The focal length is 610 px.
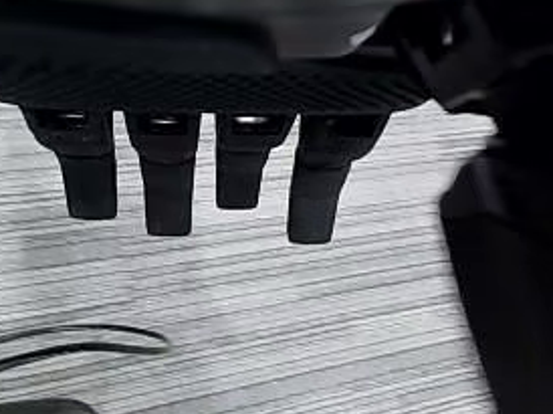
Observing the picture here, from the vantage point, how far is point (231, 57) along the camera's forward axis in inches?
2.96

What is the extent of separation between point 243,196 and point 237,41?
0.439ft

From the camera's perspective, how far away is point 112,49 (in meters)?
0.07

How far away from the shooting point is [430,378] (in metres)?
0.74

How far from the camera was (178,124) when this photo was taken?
0.13 metres

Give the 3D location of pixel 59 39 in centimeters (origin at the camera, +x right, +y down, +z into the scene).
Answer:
(-2.5, -1.9, 6.8)

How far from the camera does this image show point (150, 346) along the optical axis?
0.61 meters

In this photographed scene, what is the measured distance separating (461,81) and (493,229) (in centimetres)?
1.9

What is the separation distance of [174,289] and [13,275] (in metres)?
0.16

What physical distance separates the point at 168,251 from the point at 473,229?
0.58 meters

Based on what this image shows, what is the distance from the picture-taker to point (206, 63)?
7.7 cm

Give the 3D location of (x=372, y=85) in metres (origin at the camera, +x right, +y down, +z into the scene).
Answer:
(0.014, -0.017, 0.091)

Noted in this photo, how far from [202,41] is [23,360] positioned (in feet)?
1.86

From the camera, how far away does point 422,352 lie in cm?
73.7

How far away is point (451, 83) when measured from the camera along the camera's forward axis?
0.08 metres

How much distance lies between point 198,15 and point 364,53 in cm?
2.7

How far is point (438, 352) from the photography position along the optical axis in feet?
2.45

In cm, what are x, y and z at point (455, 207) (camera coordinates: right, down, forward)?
(2.2, 0.0, 7.9)
